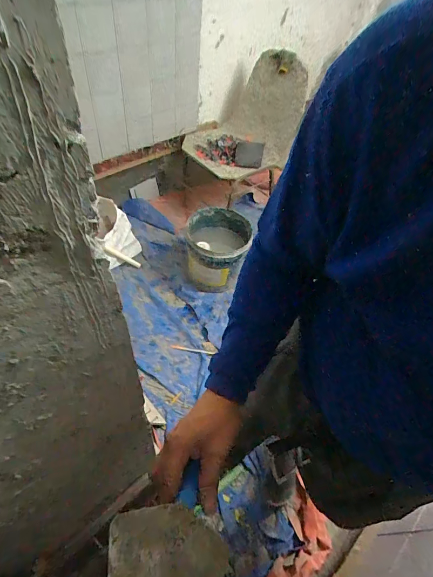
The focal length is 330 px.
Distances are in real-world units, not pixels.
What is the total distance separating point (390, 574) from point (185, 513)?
561 millimetres

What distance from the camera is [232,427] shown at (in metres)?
0.399

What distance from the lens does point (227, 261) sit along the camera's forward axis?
1.475 meters

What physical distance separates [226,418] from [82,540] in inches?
22.77

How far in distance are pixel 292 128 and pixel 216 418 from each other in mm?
1636

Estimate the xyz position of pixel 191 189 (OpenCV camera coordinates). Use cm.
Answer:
(-15.1, -60.1, 199.9)

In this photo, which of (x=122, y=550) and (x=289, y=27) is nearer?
(x=122, y=550)

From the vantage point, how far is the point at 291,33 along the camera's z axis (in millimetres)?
1879

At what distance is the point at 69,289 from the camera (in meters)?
0.253

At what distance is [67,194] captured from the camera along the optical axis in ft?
0.659

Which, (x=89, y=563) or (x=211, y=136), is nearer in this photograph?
(x=89, y=563)

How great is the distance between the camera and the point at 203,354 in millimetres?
1394

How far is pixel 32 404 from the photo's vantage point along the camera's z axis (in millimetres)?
310

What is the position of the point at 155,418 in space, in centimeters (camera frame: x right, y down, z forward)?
(-23.3, 49.8, 127.2)

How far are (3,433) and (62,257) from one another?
195mm

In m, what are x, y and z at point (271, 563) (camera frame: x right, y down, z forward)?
(0.165, 0.827, 0.996)

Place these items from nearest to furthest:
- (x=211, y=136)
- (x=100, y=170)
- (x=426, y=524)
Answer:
1. (x=426, y=524)
2. (x=100, y=170)
3. (x=211, y=136)

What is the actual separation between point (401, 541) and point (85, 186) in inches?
33.54

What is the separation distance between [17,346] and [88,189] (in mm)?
135

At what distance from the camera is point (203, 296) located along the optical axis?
5.291ft

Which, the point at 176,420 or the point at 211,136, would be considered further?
the point at 211,136

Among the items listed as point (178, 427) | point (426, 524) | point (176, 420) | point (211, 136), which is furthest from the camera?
point (211, 136)

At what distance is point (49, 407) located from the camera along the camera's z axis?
1.085ft
